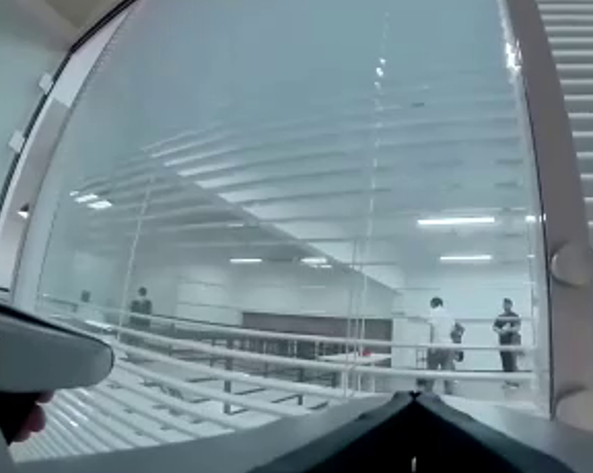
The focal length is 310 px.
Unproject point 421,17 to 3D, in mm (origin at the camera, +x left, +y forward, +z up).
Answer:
(-135, 318, 277)

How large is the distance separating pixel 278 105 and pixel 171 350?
1.042 feet

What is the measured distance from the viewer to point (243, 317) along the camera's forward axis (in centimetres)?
32.3

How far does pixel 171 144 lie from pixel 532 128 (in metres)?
0.480

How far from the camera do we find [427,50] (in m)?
0.296

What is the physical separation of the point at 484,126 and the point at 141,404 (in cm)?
49.1

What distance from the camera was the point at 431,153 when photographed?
10.23 inches

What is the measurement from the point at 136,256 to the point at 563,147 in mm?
522

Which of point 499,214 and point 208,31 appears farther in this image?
point 208,31

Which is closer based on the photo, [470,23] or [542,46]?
[542,46]

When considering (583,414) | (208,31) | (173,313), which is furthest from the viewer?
(208,31)

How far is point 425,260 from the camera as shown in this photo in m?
0.240

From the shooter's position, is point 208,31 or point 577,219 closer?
point 577,219

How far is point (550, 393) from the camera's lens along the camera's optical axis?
148mm

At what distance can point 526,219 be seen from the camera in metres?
0.194

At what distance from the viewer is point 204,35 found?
1.887ft

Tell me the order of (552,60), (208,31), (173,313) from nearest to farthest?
1. (552,60)
2. (173,313)
3. (208,31)

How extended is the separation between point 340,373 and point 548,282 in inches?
7.19

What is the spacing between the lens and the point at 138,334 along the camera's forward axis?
40.2 cm

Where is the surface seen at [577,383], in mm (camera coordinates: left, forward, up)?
(-176, 137, -103)

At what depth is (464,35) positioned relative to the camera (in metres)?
0.277

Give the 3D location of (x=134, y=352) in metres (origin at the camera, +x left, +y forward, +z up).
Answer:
(0.212, 0.393, -0.143)

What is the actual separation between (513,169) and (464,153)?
48 mm
